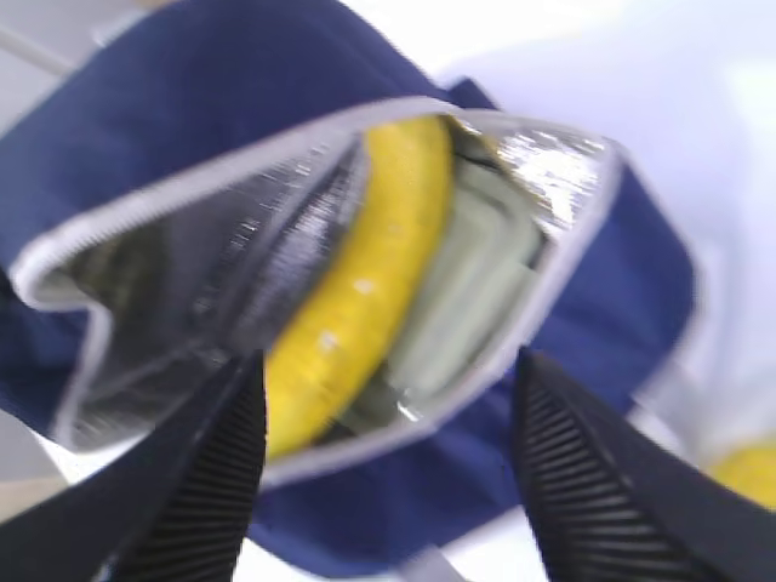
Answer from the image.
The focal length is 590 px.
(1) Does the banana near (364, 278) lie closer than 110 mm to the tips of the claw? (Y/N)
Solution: N
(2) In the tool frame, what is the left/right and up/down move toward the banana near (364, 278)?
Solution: left by 7 mm and down by 40 mm
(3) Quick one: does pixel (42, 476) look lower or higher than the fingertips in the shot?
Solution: lower
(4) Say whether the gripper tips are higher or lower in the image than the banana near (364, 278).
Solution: lower
